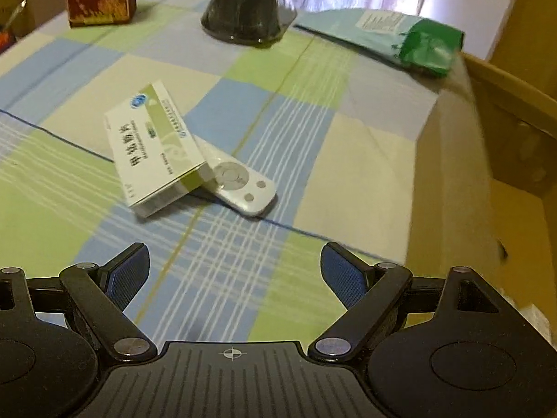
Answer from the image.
What's the minimum gripper opening that fits around the cardboard box at pixel (157, 157)?
[A] 3.8 cm
[B] 6.9 cm
Answer:
B
Give me the range from the camera to the white remote.
[A] 17.2 cm
[B] 47.5 cm
[C] 28.6 cm
Answer:
C
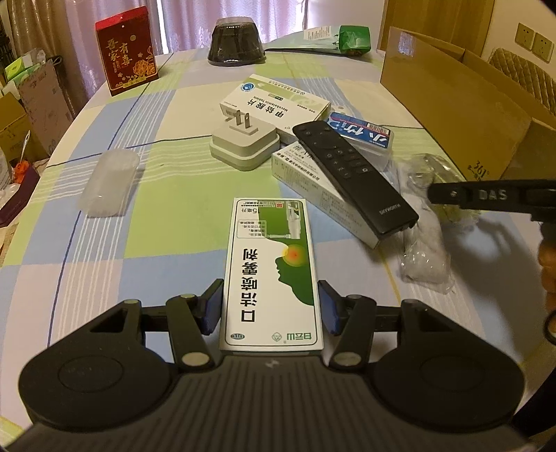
What's the minimum gripper opening that fits around the green-and-white medicine box at pixel (271, 308)?
[A] 5.2 cm
[B] 8.7 cm
Answer:
A
Give me the range from the camera to the green-and-white medicine box at pixel (271, 308).
[A] 7.8 cm
[B] 4.6 cm
[C] 13.3 cm
[D] 22.8 cm
Answer:
C
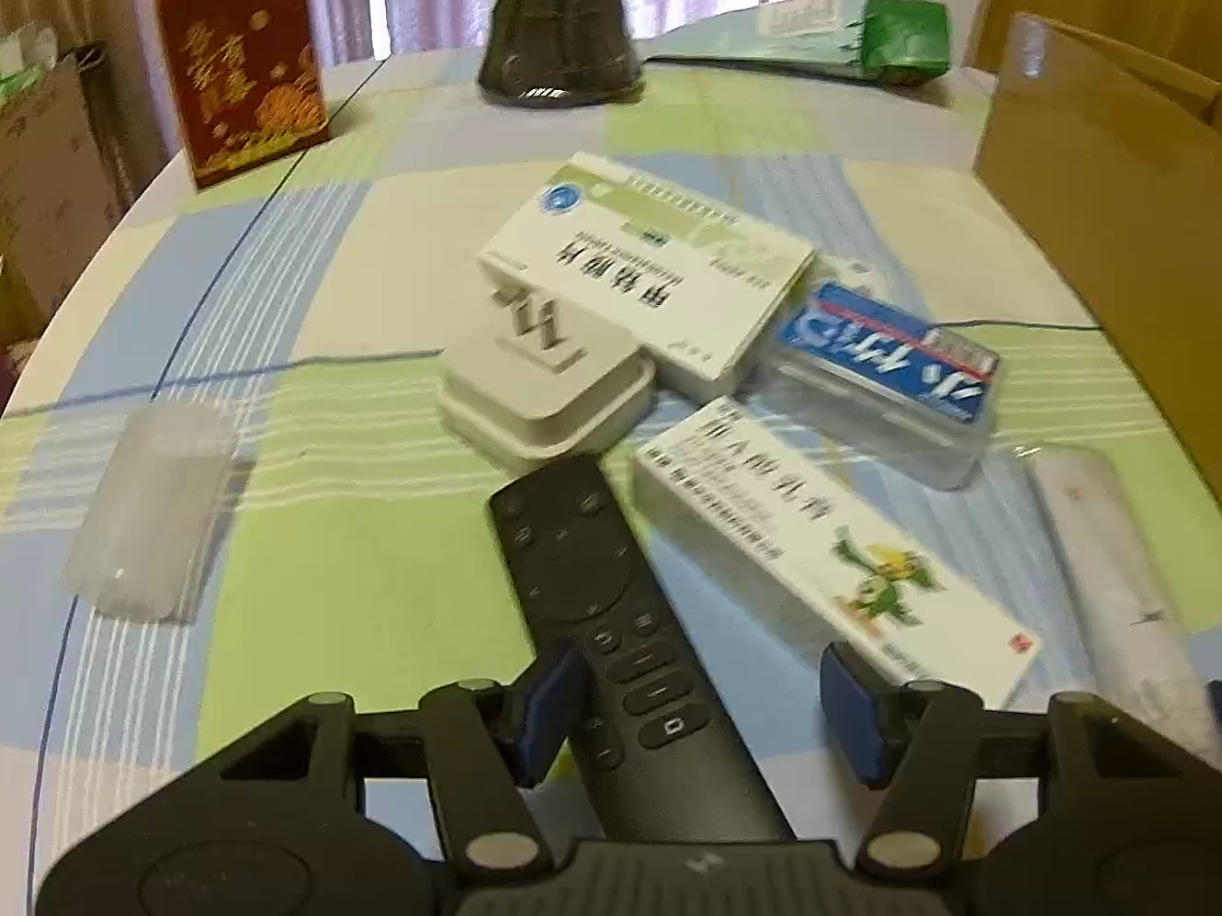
What's the minimum gripper opening that fits around the white adapter at pixel (538, 384)?
[A] 10.6 cm
[B] 6.2 cm
[C] 18.1 cm
[D] 30.8 cm
Answer:
B
Give me the range from the camera to the black remote.
[A] 13.8 cm
[B] 7.6 cm
[C] 25.1 cm
Answer:
A
